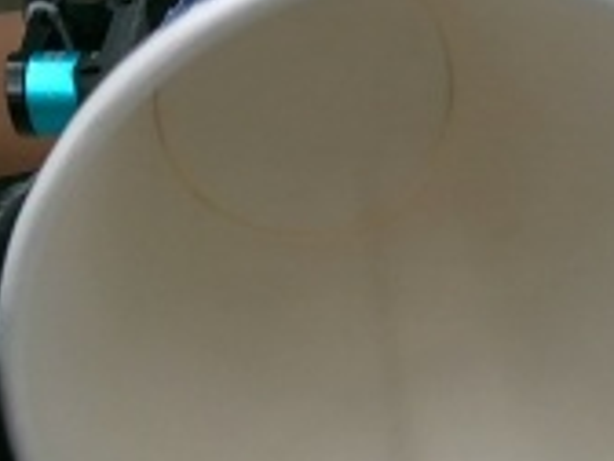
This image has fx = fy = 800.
- What's the depth of the point at (539, 437) in this frame?
A: 2.9 inches
B: 6.8 inches
C: 4.5 inches
D: 1.9 inches
- C
- What's the depth of the point at (290, 400) in this frame?
A: 2.5 inches
B: 1.2 inches
C: 5.0 inches
D: 0.6 inches
- C
- What's the depth of the point at (356, 451) in this frame?
A: 4.8 inches
B: 7.5 inches
- A
- What's the depth of the point at (608, 356) in this frame?
A: 2.1 inches
B: 4.2 inches
- B
- What's the depth of the point at (550, 287) in this frame?
A: 4.7 inches
B: 9.3 inches
- A
- What's the depth of the point at (484, 356) in this frame?
A: 9.8 inches
B: 5.0 inches
- B
- Need depth of the point at (553, 404) from the camera.
A: 4.5 inches
B: 8.9 inches
- A
- How far apart, point to point, are the point at (550, 287) and the point at (553, 404)?
A: 1.2 inches
B: 2.2 inches
C: 3.8 inches
D: 0.7 inches
- D
